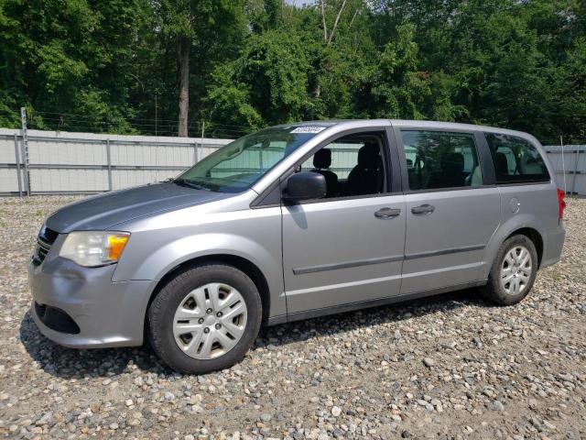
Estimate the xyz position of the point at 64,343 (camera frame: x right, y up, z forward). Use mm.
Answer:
(-1428, -770, 2934)

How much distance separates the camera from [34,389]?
9.71 ft

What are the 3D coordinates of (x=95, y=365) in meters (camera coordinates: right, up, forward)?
(-1.37, -1.01, 3.26)

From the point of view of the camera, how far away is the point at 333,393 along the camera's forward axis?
3.00 meters

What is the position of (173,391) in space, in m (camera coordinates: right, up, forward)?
(-0.75, -1.08, 2.96)

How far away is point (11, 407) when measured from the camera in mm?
2748

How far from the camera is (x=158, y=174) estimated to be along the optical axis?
52.5ft

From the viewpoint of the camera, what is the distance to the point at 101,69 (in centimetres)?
2492

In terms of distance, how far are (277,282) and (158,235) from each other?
0.90 metres

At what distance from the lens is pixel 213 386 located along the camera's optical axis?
9.96ft

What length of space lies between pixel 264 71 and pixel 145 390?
68.2ft

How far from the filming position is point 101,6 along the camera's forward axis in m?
23.2

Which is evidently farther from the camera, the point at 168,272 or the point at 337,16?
the point at 337,16

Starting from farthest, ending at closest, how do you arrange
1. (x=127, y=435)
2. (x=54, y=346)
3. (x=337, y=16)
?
(x=337, y=16) → (x=54, y=346) → (x=127, y=435)

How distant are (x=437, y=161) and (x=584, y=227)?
25.6ft

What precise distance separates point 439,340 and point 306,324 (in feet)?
3.63

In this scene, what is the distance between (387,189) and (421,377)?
4.80 ft

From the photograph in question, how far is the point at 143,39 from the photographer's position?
28.6 m

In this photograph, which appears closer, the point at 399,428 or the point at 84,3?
the point at 399,428

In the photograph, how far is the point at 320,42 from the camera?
27031mm

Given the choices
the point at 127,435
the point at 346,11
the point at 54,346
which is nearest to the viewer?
the point at 127,435

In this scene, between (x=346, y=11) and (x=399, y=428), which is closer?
(x=399, y=428)

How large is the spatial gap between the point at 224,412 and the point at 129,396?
2.07ft
